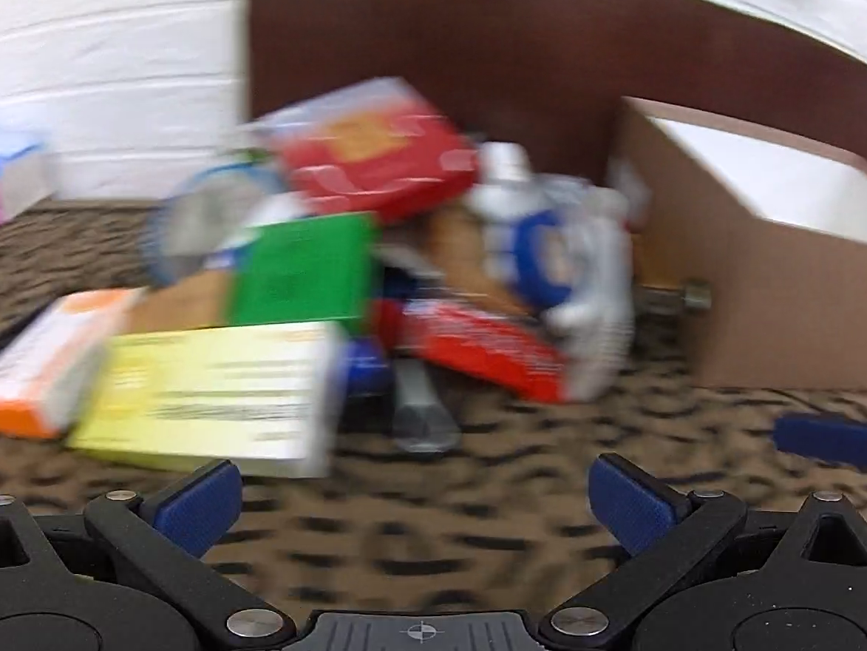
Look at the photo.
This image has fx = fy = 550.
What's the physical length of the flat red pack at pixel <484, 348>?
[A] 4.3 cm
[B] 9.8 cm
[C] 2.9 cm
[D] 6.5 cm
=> B
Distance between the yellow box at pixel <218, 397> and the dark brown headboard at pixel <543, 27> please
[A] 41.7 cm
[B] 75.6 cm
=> A
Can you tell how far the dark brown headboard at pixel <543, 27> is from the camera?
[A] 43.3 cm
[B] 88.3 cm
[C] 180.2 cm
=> A
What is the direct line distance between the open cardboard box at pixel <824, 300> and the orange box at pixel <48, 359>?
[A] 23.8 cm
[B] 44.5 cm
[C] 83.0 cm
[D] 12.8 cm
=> B
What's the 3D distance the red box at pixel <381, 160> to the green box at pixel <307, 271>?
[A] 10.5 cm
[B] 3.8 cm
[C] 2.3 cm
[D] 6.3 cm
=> A
